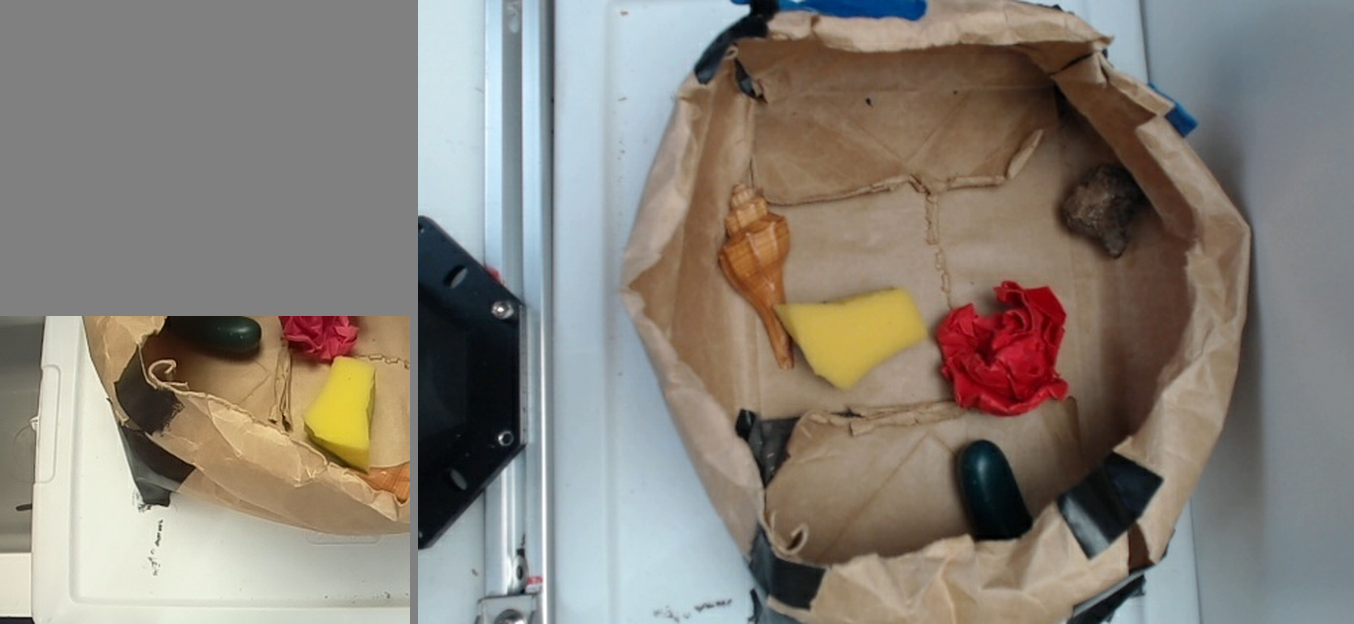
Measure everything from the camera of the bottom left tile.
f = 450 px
The shell near (402, 478) appears at a camera distance of 0.255 m.
The camera sees the sponge near (346, 411) at a depth of 0.258 m.
The z-distance from the camera to the white table near (328, 588) is 0.273 m.
The spot at (164, 431) sits 0.186 m from the camera.
From where the picture was taken, the spot at (105, 413) is about 0.325 m away.
The estimated depth of the spot at (218, 325) from the camera is 0.300 m.
